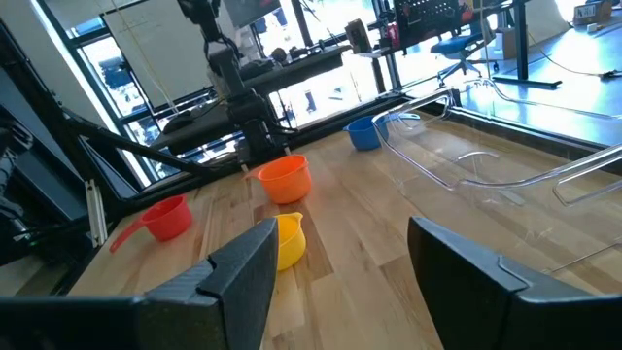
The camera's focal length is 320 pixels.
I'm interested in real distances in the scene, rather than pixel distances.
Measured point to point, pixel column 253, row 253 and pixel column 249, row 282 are 0.7 cm apart.
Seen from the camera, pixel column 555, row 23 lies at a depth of 337.3 cm.
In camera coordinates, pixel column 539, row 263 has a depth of 27.4 cm.
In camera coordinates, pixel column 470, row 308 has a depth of 7.1 cm.
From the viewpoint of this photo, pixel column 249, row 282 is 7.3 cm away.
